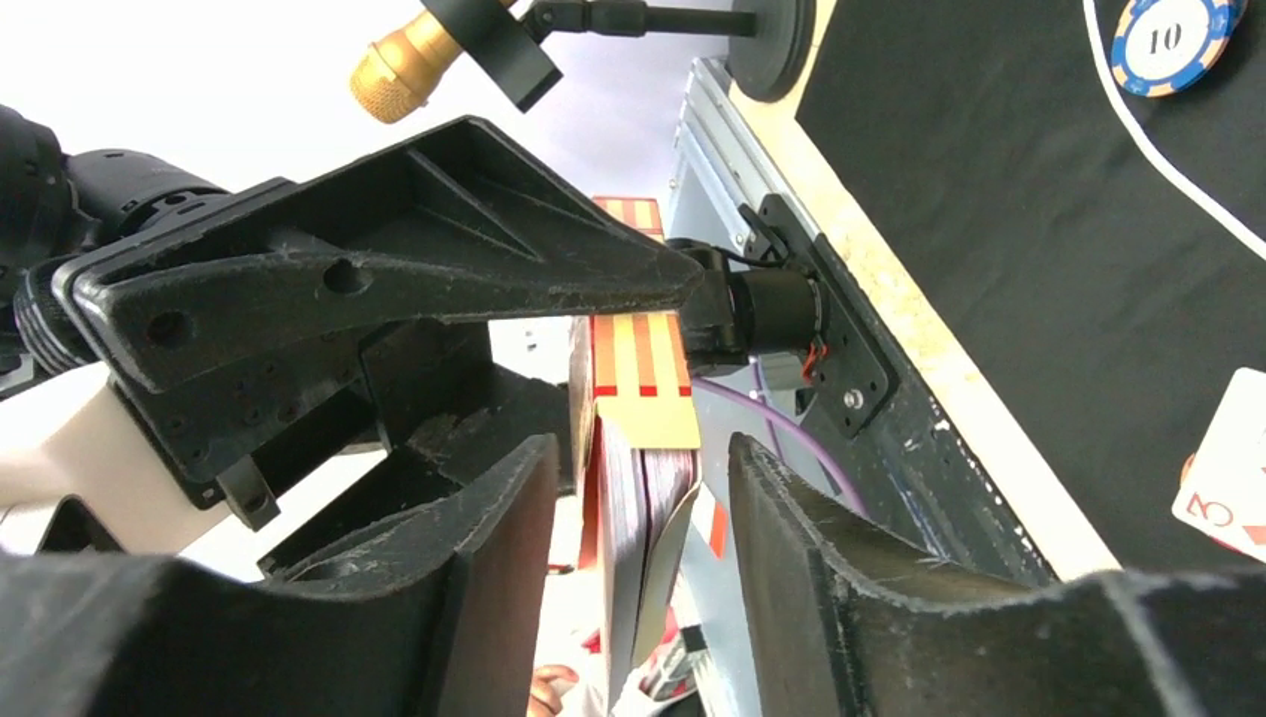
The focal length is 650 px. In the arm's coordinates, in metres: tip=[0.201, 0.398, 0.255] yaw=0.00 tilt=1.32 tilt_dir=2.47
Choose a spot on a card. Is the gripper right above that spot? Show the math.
Card: pixel (1220, 504)
Going straight down, the gripper lands at: (636, 482)
Offset right in the picture ≈ -0.013 m (as if seen from straight overhead; perspective puts the point's pixel right of the landing spot)
Offset up in the picture ≈ -0.039 m
Picture right, in the arm's axes = (cos(yaw), sin(yaw)) = (cos(0.00), sin(0.00)) = (1.000, 0.000)
Picture up, in the arm's axes = (-sin(yaw), cos(yaw)) = (0.000, 1.000)
Move = offset right × picture right + offset up × picture up = -0.013 × (1.000, 0.000) + (-0.039) × (0.000, 1.000) = (-0.013, -0.039) m
Target = tip + move = (0.201, 0.398) + (-0.013, -0.039) = (0.188, 0.359) m
Length of the move = √((-0.013)² + (-0.039)²) = 0.041 m
Lined up (within 0.02 m)? 0.041 ≥ 0.02, so no
